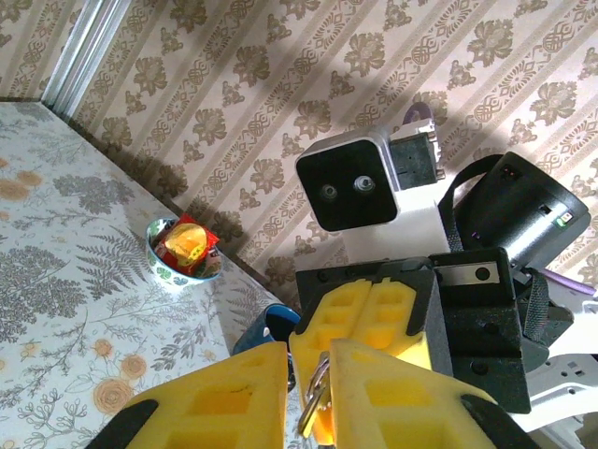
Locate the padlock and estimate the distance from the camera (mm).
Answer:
[316, 394], 104 mm

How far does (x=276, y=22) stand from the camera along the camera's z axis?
60.6cm

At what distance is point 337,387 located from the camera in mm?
73

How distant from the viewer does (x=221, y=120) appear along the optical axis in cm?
67.1

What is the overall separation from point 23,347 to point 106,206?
0.893 ft

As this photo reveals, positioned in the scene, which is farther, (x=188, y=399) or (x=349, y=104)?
(x=349, y=104)

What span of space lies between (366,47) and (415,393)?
24.55 inches

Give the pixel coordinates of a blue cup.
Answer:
(267, 327)

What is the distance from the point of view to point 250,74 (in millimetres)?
638

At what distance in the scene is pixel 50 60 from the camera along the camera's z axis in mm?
633

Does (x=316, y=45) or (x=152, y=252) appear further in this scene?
(x=316, y=45)

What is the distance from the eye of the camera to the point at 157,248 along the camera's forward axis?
0.52m

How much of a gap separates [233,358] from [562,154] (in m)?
0.70

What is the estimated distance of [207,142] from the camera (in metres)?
0.69

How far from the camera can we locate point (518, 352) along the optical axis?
0.492 ft

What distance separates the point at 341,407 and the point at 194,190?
701 millimetres

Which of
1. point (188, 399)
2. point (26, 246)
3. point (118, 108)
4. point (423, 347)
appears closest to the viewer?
point (188, 399)

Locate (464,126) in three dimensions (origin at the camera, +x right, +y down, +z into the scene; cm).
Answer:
(27.3, -16.5, 60.8)

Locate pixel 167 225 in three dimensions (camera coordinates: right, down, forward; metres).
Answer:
(-0.205, 0.001, 0.553)
